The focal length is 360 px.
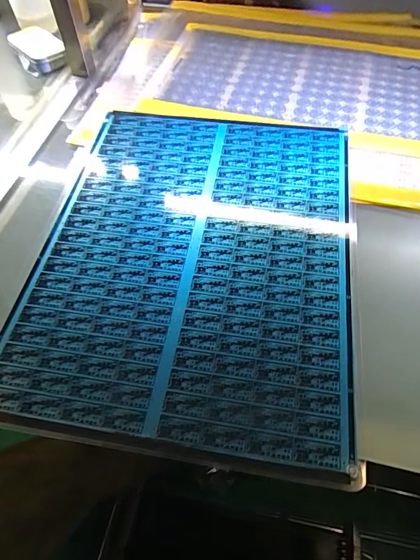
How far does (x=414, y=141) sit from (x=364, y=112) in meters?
0.08

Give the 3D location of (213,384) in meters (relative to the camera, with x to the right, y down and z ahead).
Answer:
(0.003, 0.097, 0.312)

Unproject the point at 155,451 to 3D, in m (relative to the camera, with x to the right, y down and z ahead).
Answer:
(-0.046, 0.144, 0.277)

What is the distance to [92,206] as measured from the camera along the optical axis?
0.44 metres

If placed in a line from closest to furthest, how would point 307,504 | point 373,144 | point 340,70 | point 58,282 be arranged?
point 58,282 → point 373,144 → point 340,70 → point 307,504

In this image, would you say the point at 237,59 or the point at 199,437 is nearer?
the point at 199,437

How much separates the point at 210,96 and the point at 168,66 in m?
0.10

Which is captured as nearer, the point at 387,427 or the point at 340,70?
the point at 387,427

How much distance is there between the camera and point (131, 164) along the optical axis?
482 millimetres

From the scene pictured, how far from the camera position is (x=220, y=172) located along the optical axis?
1.545ft

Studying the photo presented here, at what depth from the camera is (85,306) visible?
360mm

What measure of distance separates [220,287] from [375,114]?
14.11 inches

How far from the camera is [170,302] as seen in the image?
1.194 feet

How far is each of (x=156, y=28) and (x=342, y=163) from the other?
16.60 inches

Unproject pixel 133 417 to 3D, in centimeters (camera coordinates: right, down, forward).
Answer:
(-6.7, 12.1, 29.4)

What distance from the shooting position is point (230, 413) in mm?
296

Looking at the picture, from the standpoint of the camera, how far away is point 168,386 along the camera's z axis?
310 mm

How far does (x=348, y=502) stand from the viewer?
709 mm

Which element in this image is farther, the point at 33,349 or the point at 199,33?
the point at 199,33

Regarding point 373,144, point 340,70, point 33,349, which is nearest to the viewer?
point 33,349

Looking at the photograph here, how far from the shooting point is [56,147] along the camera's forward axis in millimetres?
506

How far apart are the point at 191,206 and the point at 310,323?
503 millimetres

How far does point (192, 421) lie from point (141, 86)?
0.49 metres
